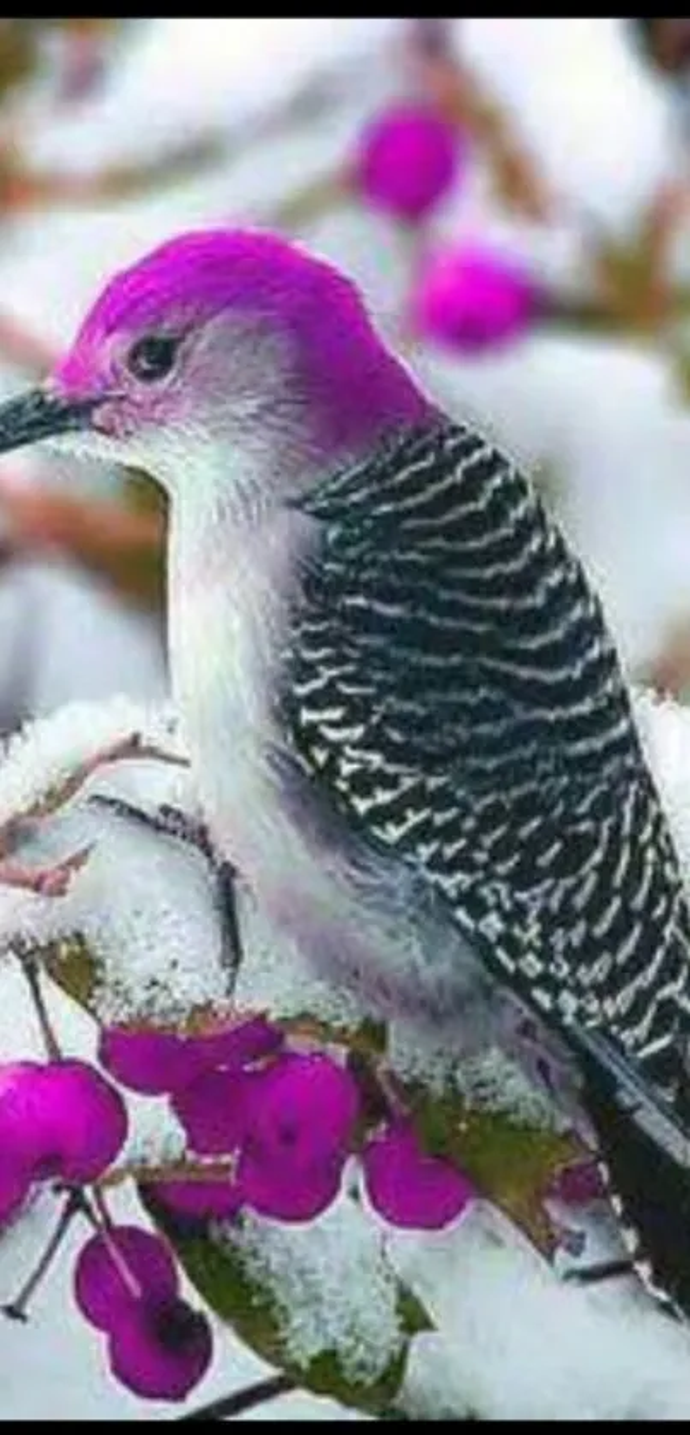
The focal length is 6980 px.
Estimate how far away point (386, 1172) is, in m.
0.877
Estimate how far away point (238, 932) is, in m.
0.887
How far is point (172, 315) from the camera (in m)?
0.892
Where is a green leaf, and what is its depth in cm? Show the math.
Pixel: (266, 1317)
Edges: (139, 1194), (396, 1393)
Size in pixels = √((396 - 139)² + (1393 - 1194)²) = 325 px
Physical size ≈ 4.2 cm
Depth = focal length · physical size / size in pixels = 6980 · 4.2 / 325 = 90.2 cm
